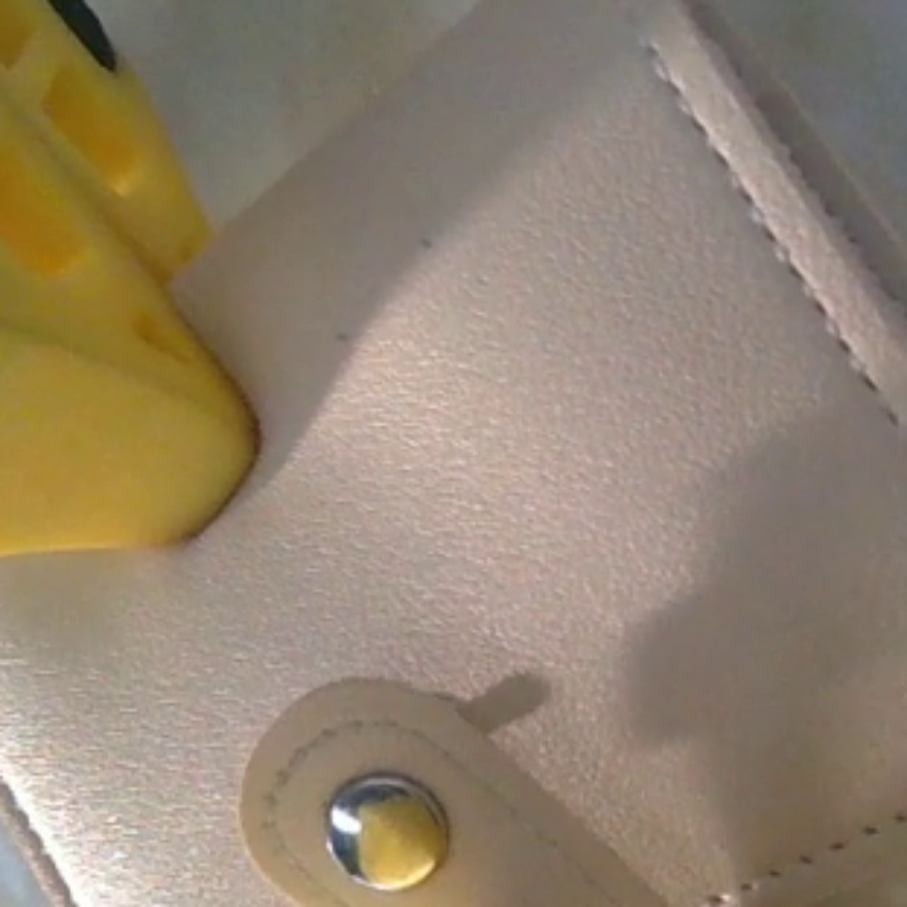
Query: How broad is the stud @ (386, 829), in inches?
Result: 0.4 inches
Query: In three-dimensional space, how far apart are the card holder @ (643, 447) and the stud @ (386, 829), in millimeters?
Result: 39 millimeters
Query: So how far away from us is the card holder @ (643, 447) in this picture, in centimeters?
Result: 8.6 centimeters
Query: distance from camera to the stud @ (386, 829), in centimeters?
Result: 9.6 centimeters
